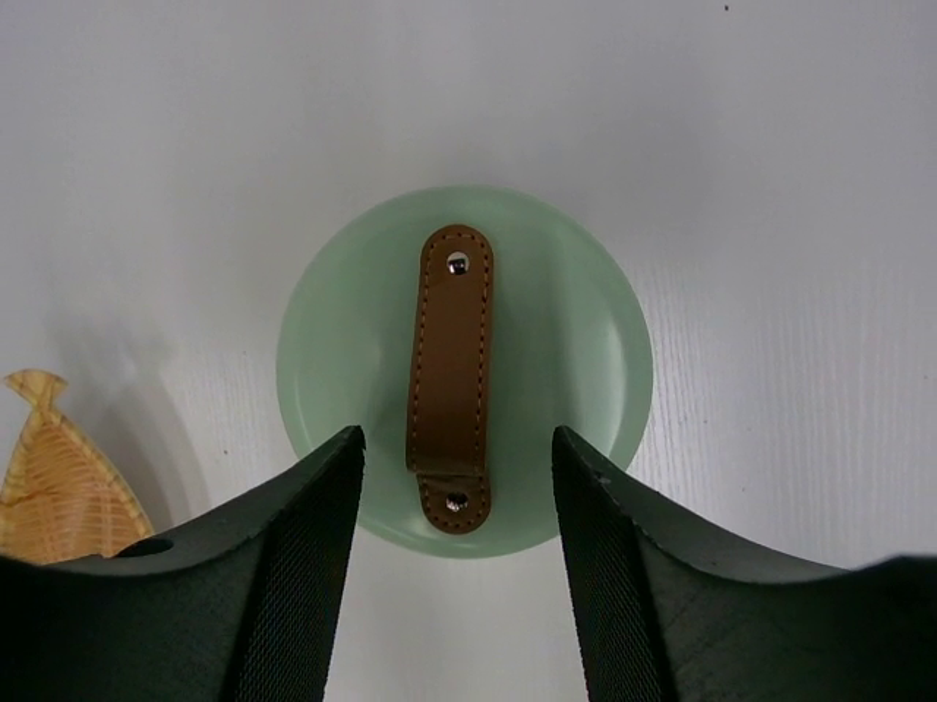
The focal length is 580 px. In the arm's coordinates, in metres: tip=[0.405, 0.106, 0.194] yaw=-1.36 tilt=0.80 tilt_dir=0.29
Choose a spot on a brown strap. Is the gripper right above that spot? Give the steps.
Brown strap: pixel (451, 375)
Where the gripper would land: (454, 433)
Error right in the picture ~ -0.001 m
Error up in the picture ~ 0.016 m
Picture right, in the arm's axes = (cos(yaw), sin(yaw)) = (cos(-1.36), sin(-1.36)) = (0.209, -0.978)
Picture up, in the arm's axes = (-sin(yaw), cos(yaw)) = (0.978, 0.209)
Move = error right * picture right + error up * picture up = -0.001 * (0.209, -0.978) + 0.016 * (0.978, 0.209) = (0.015, 0.004) m
Target = tip + move = (0.405, 0.106) + (0.015, 0.004) = (0.420, 0.110) m
Distance to move = sqrt(0.015**2 + 0.004**2) = 0.016 m
Lined up (within 0.02 m)? 0.016 < 0.02, so yes
